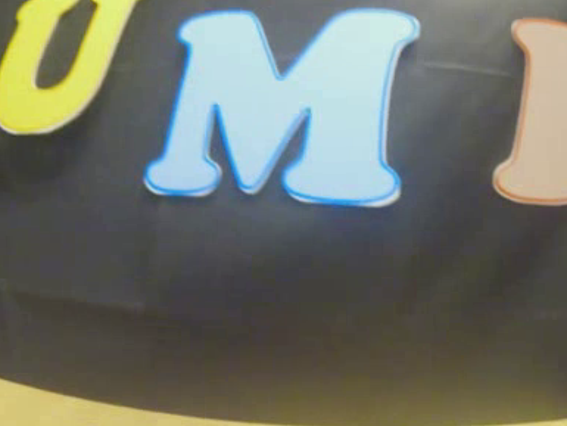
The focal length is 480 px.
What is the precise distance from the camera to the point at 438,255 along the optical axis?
60.5 centimetres

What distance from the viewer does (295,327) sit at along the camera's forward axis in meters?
0.630

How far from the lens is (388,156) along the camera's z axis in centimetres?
60.7

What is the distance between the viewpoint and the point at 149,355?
2.180 feet

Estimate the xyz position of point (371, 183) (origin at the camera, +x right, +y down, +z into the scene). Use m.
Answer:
(0.114, -0.043, 0.605)

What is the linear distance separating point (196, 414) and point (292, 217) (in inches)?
14.32

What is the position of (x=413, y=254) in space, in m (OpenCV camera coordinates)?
(0.172, 0.062, 0.607)

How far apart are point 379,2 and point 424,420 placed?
69.9 cm

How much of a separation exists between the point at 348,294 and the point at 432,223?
15.6cm

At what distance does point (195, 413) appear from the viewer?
0.656m

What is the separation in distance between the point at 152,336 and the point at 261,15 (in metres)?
0.536

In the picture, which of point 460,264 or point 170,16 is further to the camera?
point 170,16

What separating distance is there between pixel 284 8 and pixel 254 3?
0.169 ft

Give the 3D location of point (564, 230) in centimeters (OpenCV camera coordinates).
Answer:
(40.0, 2.5, 58.6)

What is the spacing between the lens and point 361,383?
61.9 cm

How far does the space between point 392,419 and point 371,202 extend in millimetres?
355

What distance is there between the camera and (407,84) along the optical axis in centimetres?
60.7

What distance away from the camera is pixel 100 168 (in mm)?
684

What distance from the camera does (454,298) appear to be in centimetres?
60.4

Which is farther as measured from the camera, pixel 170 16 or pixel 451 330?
pixel 170 16
